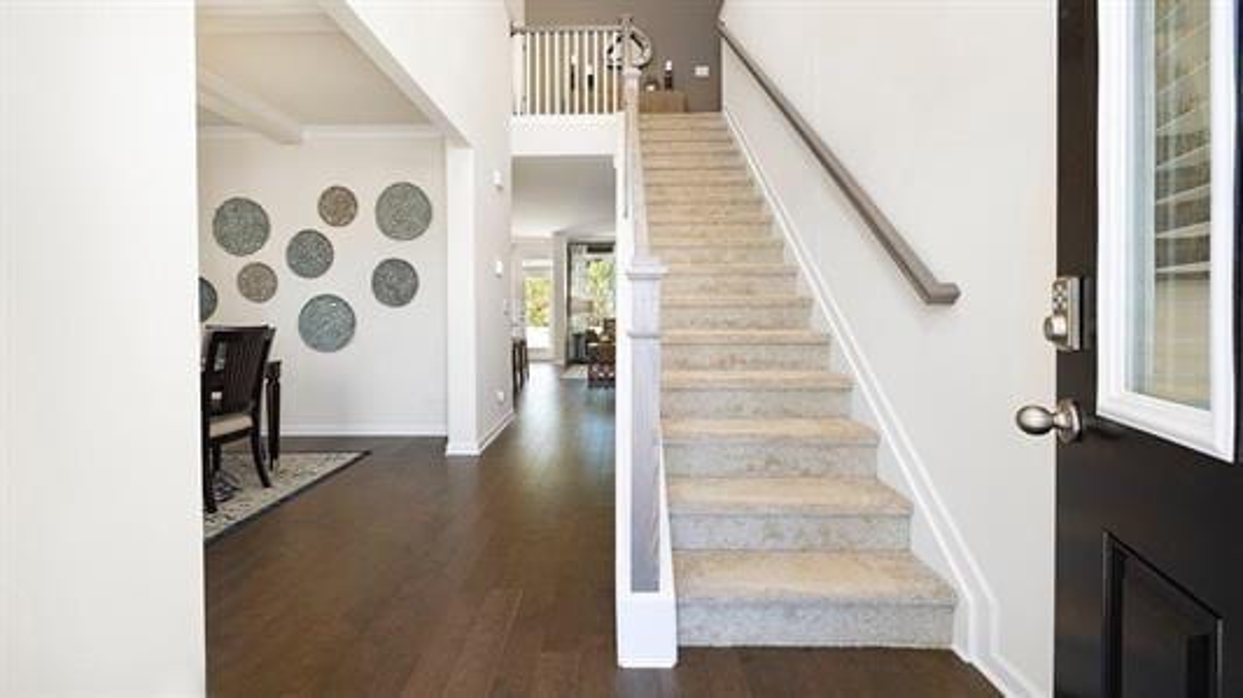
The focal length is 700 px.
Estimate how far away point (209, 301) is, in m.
5.76
